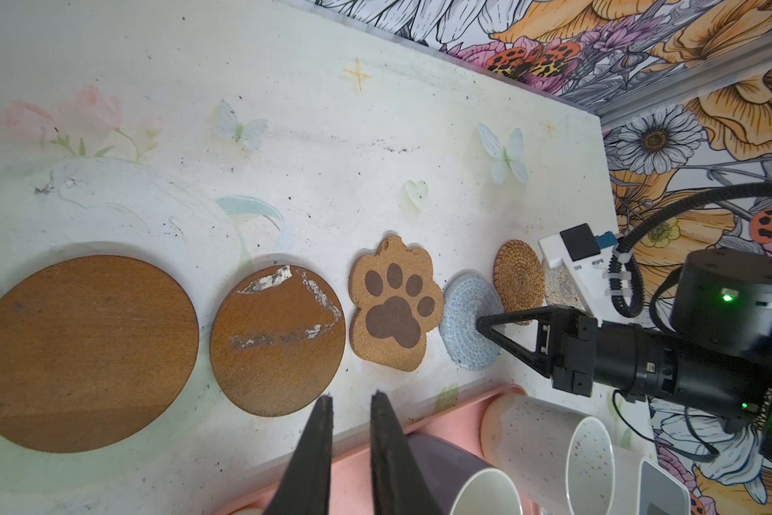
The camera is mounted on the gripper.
Query: Suppose the scuffed brown disc at (277,341) and the clean brown disc at (80,350) trade spots. Would the scuffed brown disc at (277,341) then be the one farther left in the image? Return JSON.
Result: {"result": "yes"}
Query: If the wrist camera rolled 180 degrees about its lens axis, on which side of the scuffed brown disc at (277,341) would the clean brown disc at (80,350) appear, left or right? Return JSON.
Result: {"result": "right"}
